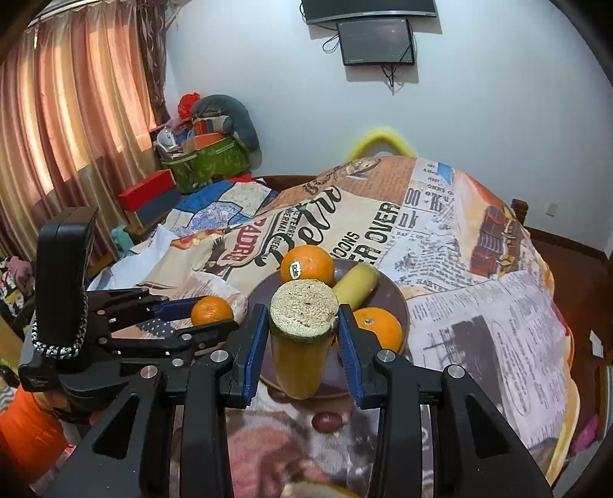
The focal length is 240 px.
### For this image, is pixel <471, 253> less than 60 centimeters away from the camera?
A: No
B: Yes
B

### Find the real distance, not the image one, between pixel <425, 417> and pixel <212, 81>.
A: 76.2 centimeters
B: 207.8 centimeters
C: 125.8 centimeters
B

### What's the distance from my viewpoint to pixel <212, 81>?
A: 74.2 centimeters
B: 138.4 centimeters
B

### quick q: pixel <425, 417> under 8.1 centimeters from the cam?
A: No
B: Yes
A

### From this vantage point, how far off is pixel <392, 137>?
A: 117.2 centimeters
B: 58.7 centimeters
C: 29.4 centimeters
A

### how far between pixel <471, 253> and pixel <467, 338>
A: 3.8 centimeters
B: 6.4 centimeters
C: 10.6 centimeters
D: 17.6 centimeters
D

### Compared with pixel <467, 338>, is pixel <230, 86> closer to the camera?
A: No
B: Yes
A

